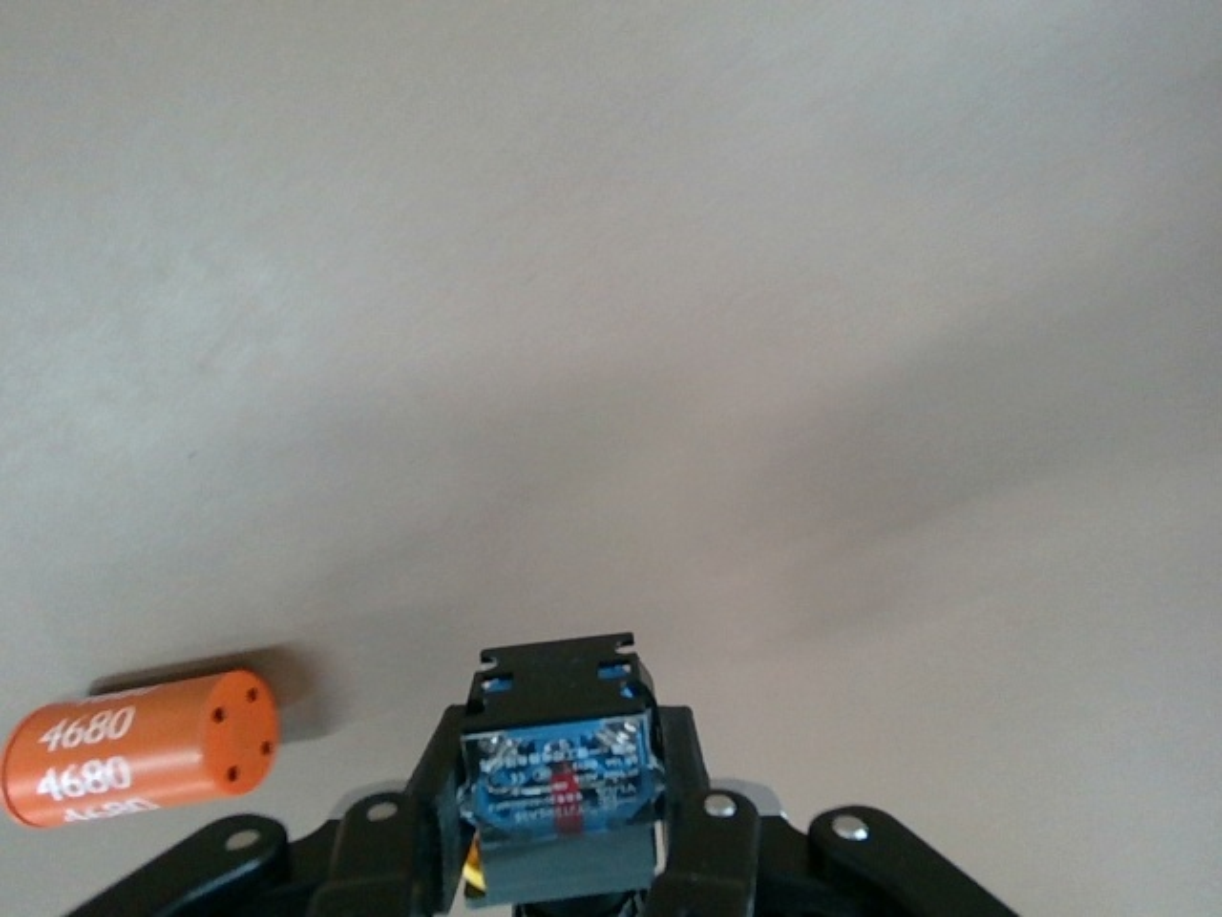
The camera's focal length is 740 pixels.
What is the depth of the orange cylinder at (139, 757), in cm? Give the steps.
Real size ≈ 4.5 cm
Endpoints: (127, 689), (149, 811)
Size in pixels = √((149 - 127)² + (811 - 689)²) = 124 px
Distance = focal length · real size / size in pixels = 740 · 4.5 / 124 = 26.9 cm
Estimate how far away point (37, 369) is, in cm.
25.1
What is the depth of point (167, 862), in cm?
10.3
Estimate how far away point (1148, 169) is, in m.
0.22
